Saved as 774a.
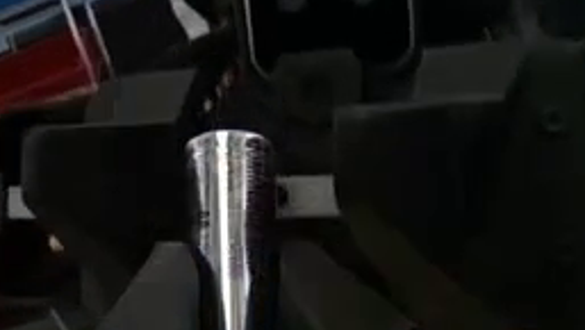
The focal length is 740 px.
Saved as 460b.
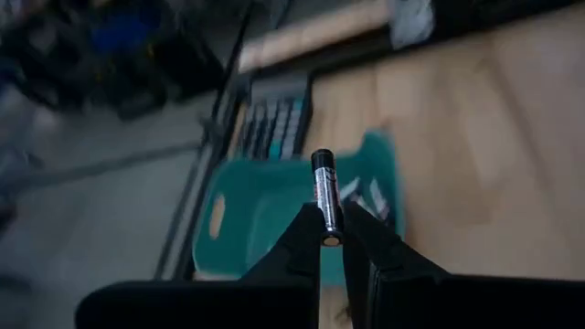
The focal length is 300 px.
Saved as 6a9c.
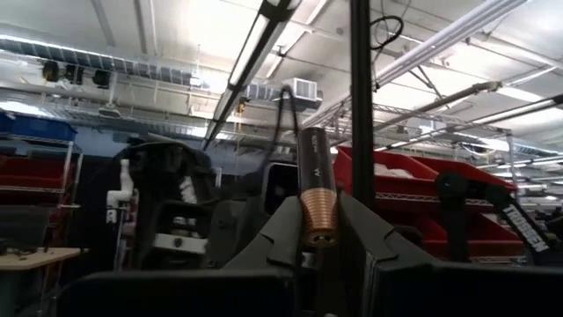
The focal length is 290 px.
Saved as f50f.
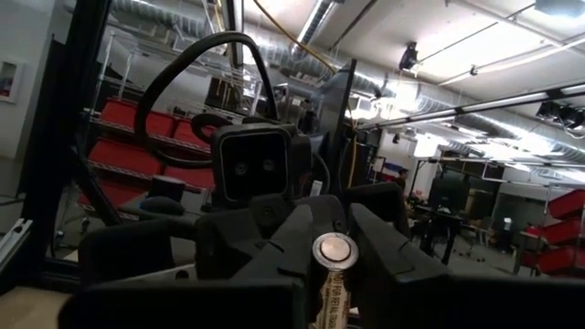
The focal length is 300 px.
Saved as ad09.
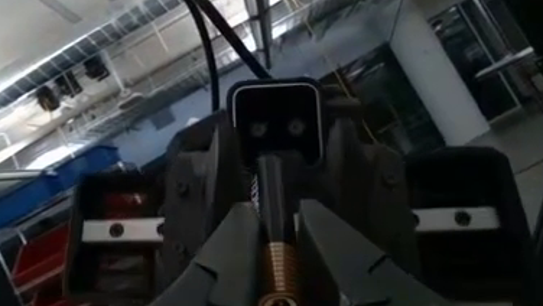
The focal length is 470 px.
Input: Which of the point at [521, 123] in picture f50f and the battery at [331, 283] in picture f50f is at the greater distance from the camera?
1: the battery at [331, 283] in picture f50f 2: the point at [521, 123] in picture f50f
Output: 2
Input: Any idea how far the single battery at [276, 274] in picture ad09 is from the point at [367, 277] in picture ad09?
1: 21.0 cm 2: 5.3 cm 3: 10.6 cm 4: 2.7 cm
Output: 4
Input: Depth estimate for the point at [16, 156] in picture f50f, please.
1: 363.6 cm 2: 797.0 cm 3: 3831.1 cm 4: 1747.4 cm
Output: 1
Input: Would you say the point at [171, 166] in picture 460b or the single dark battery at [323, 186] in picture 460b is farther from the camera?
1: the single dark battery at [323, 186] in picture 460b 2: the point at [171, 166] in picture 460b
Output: 2
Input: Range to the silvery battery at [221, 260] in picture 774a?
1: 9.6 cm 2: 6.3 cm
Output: 1
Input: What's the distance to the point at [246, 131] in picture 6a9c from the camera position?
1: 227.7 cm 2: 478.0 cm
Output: 2
